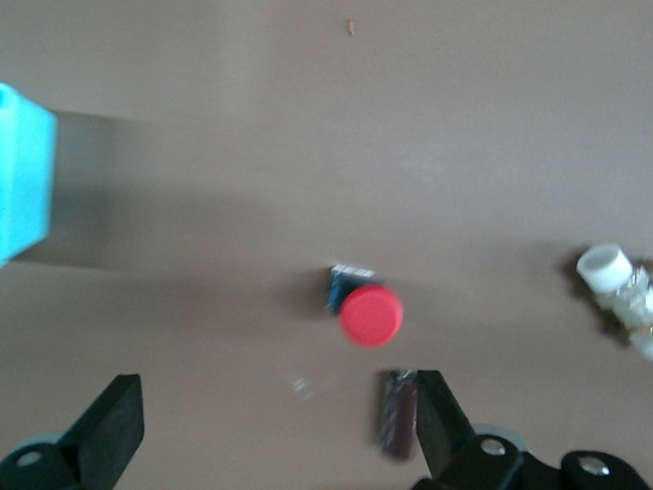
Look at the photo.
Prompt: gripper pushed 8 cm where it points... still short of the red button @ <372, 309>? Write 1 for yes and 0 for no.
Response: 1

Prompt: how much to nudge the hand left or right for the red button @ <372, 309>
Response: right: 50 mm

